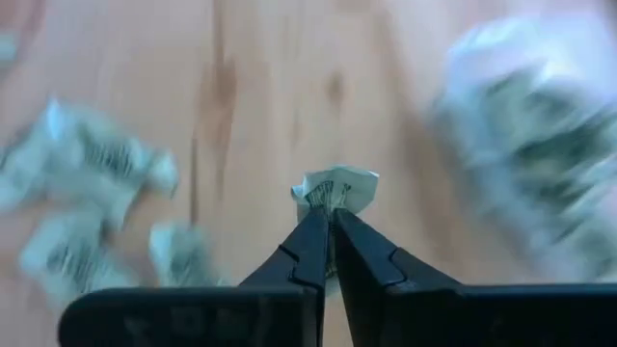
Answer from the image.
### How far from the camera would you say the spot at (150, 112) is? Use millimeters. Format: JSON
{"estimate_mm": 169}

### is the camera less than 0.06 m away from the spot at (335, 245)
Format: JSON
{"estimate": false}

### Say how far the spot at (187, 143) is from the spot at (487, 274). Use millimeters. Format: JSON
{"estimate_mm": 172}

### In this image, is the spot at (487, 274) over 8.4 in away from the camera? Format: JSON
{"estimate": false}

